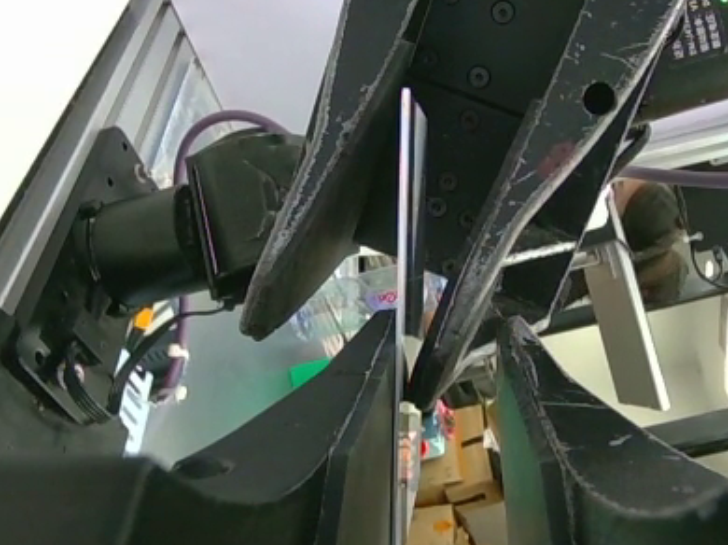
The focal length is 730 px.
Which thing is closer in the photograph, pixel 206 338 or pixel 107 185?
pixel 107 185

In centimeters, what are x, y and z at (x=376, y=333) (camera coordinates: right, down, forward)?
(0.2, 1.0, 12.8)

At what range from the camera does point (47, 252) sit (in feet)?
1.287

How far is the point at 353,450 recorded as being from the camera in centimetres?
8.0

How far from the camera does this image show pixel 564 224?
188 millimetres

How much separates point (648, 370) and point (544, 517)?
3.040ft

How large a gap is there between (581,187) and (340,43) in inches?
2.79

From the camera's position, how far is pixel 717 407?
4.347m

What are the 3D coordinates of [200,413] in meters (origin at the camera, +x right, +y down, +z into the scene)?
(-0.116, 0.101, 0.547)

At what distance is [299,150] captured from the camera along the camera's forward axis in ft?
1.265

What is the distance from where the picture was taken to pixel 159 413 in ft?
1.603

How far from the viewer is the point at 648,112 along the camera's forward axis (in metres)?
0.257

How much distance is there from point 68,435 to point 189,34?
0.427 m

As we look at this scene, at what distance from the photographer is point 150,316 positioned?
49.8 centimetres

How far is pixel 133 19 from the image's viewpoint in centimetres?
59.4

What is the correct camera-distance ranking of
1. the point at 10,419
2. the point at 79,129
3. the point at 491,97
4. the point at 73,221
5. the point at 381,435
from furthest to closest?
the point at 79,129
the point at 73,221
the point at 10,419
the point at 491,97
the point at 381,435

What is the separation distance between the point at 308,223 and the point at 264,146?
0.801 feet

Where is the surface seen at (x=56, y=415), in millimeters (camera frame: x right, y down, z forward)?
(-150, 70, 378)

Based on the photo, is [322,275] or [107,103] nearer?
[322,275]

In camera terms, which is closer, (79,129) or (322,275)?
(322,275)

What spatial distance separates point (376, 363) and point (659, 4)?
0.366 feet

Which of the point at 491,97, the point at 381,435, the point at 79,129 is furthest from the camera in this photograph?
the point at 79,129

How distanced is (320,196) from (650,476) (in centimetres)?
9.5
